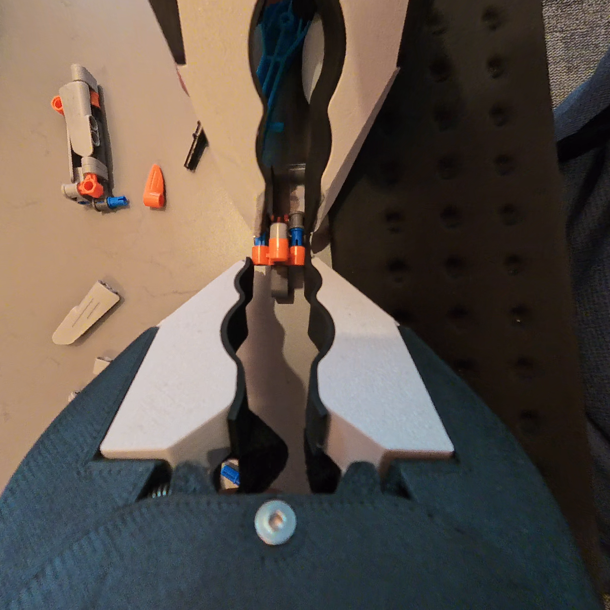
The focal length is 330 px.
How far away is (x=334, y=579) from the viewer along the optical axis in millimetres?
45

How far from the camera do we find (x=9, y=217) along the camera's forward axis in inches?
6.51

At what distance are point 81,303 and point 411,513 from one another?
6.76 inches

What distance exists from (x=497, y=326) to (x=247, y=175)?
0.388ft

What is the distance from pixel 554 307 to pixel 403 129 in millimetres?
98

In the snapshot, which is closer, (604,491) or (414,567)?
(414,567)

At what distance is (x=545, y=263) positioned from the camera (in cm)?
14.5

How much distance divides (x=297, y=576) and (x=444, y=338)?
118mm

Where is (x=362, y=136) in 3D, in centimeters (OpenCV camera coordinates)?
(2.0, -6.1, 11.7)

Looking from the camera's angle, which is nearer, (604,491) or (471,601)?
(471,601)

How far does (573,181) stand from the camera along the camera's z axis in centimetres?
18.5

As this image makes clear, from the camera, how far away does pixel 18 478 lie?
2.17 inches

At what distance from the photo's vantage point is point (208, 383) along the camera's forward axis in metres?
0.075

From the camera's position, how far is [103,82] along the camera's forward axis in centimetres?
16.6

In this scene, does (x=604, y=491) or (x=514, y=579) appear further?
(x=604, y=491)

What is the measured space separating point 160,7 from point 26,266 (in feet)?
0.505

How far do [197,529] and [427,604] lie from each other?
0.105 feet

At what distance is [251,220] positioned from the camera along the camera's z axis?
0.131m

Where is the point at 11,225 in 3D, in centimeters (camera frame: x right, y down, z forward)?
(-16.3, -4.5, 16.5)

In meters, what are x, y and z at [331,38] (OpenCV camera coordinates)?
(0.008, -0.087, 0.103)

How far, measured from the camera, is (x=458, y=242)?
0.145 metres
